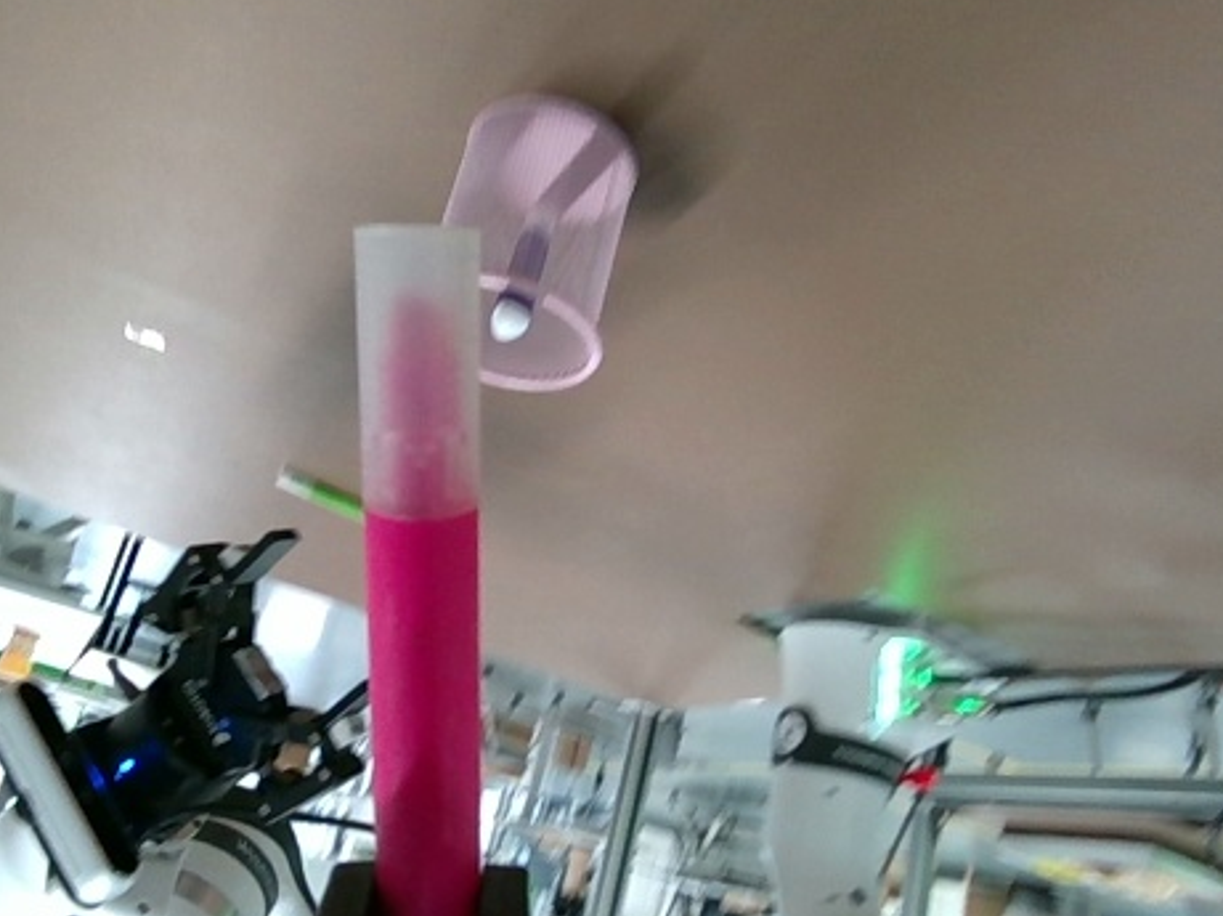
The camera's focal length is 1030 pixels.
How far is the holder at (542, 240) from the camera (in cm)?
45.4
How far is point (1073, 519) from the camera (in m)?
0.670
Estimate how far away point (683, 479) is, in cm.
77.1
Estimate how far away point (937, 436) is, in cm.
61.7
